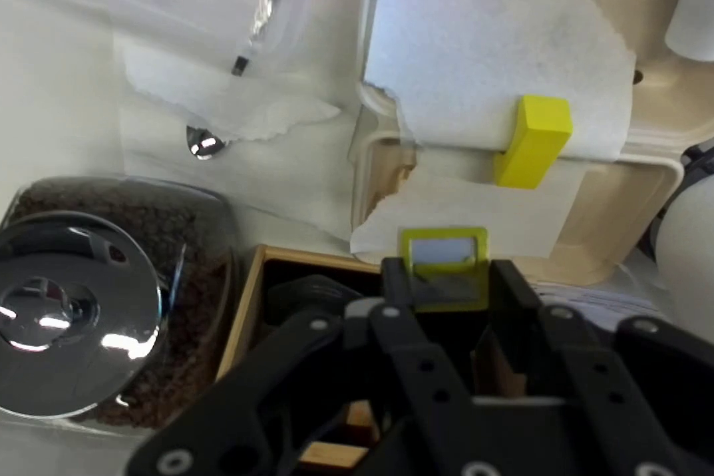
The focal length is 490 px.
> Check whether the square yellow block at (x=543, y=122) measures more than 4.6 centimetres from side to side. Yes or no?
no
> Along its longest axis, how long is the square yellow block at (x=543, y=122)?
6.4 centimetres
